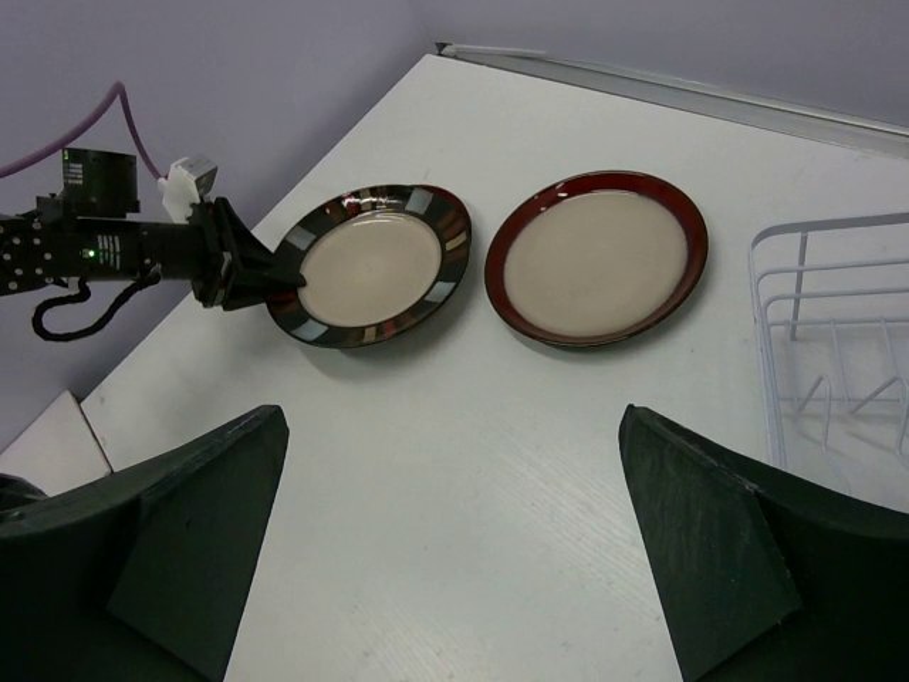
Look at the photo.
Q1. how far in front of the tool tip is the dish rack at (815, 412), along the approach
A rough figure will do.
A1. 14 cm

Q2. lateral offset of the dish rack from the gripper fingers? A rough figure will do.
A2. 26 cm to the right

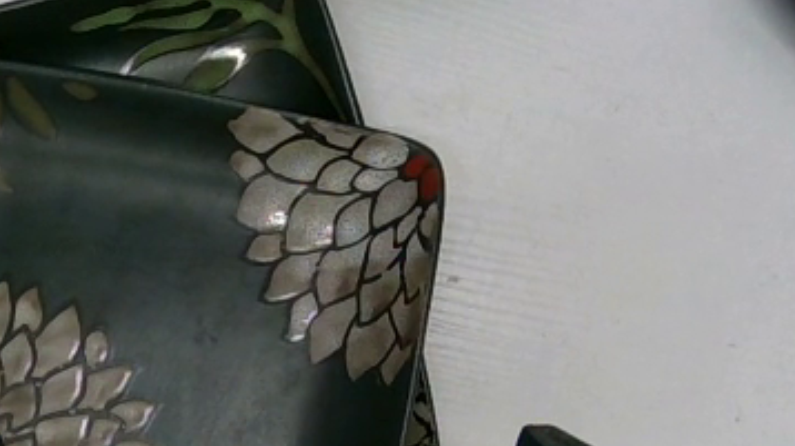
Q3. how far in front of the tool tip is the black floral square plate at (163, 282), along the approach
A rough figure will do.
A3. 11 cm

Q4. lateral offset of the black floral square plate at (163, 282) from the gripper fingers? A rough figure will do.
A4. 4 cm to the left

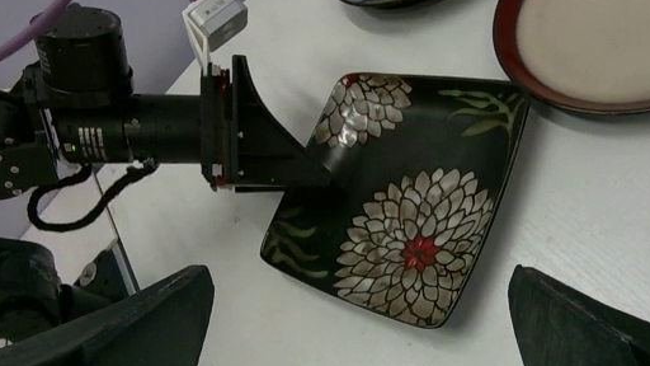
Q5. how far in front of the tool tip is the black floral plate at (417, 150), along the approach
A rough figure will do.
A5. 22 cm

Q6. lateral offset of the black floral plate at (417, 150) from the gripper fingers? A rough figure will do.
A6. 5 cm to the right

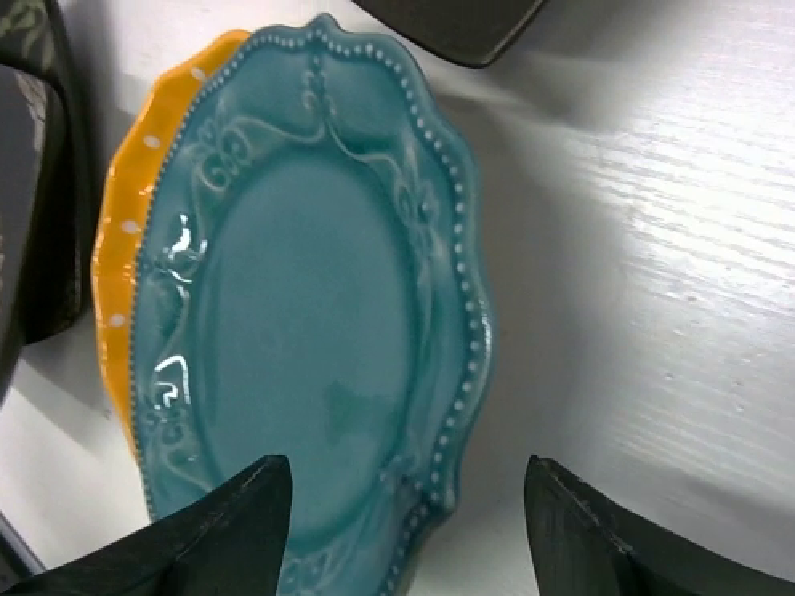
Q7. how far in front of the tool tip is the yellow plate at (138, 161), along the approach
A rough figure will do.
A7. 18 cm

Q8. lateral offset of the teal scalloped plate at (311, 316) from the gripper fingers? A rough figure will do.
A8. 3 cm to the left

